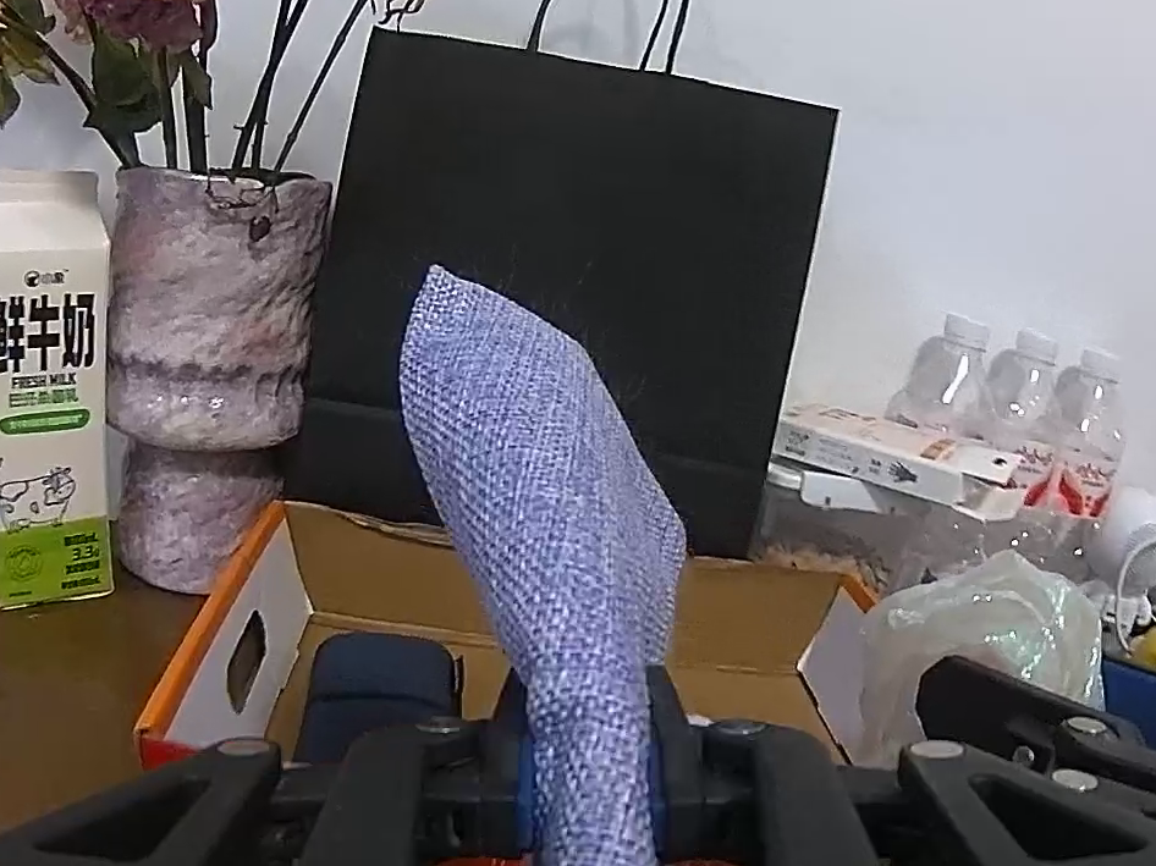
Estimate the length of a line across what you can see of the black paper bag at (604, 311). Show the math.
Actual span ≈ 24.9 cm
Endpoints: (326, 257), (790, 347)
Apparent span = √((790 - 326)² + (347 - 257)²) = 473 px
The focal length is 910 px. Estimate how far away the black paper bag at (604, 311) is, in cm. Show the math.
Depth = focal length × actual span / apparent span = 910 × 24.9 / 473 = 47.9 cm
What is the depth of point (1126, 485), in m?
0.661
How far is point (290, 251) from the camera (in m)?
0.456
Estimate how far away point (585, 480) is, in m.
0.141
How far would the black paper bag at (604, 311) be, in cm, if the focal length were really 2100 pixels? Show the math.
Depth = focal length × actual span / apparent span = 2100 × 24.9 / 473 = 110.5 cm
